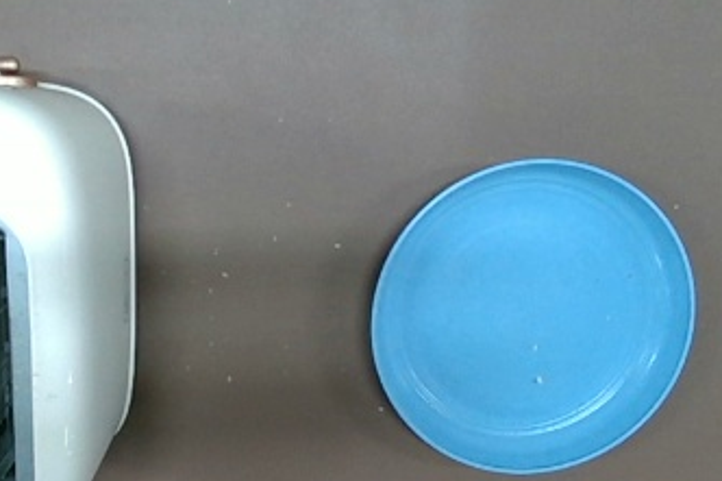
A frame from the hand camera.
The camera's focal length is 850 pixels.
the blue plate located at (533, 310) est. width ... 20 centimeters
